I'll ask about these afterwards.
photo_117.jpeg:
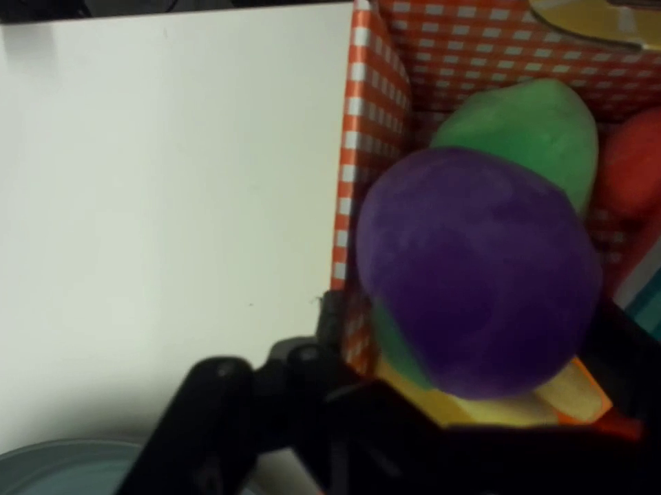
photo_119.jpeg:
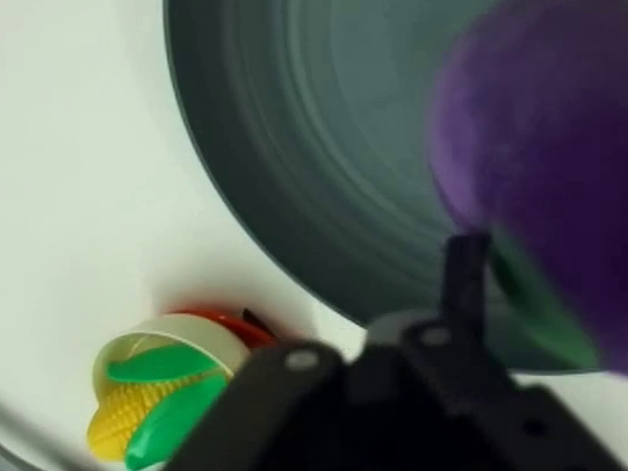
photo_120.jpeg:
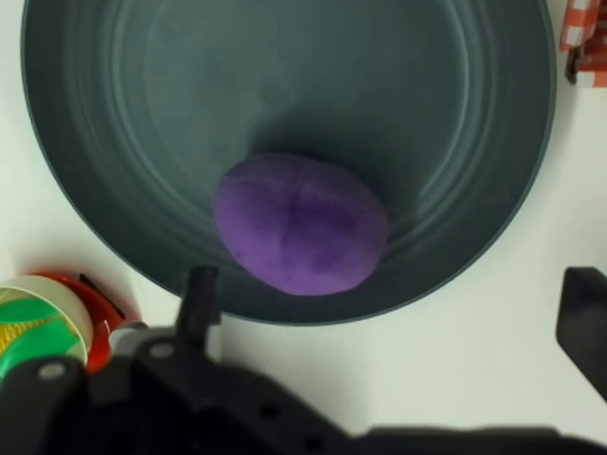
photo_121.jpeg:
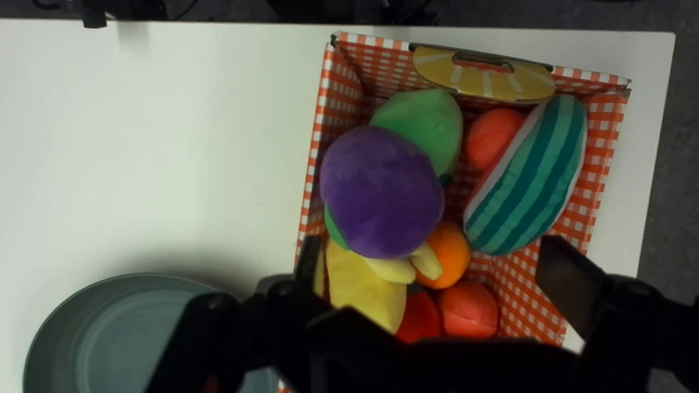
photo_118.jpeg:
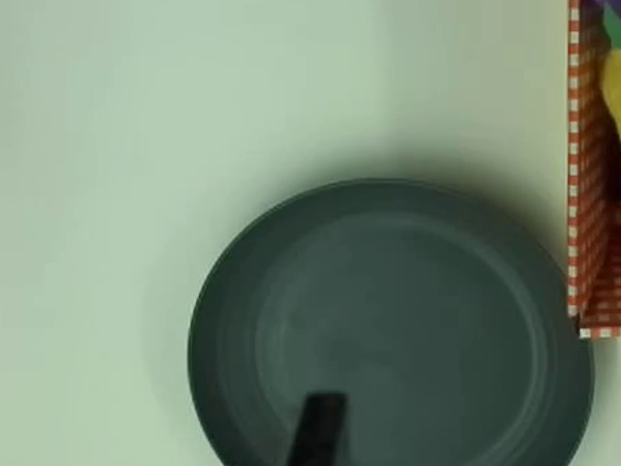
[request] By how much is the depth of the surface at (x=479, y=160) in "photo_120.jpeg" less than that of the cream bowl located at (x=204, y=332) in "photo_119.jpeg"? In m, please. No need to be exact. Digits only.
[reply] 0.09
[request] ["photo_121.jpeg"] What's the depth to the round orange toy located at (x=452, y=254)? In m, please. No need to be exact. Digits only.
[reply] 0.30
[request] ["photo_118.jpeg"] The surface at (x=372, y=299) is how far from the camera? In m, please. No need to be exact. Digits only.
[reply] 0.63
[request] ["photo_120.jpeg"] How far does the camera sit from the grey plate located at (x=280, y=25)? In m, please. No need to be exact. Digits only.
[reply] 0.31
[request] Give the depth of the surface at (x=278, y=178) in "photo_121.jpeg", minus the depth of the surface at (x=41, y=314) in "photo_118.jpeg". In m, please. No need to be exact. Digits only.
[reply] -0.33
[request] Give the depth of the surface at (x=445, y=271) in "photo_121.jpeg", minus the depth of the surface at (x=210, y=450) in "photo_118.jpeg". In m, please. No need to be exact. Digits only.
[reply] -0.39
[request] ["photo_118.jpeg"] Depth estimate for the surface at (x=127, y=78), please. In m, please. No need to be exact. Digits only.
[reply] 0.63
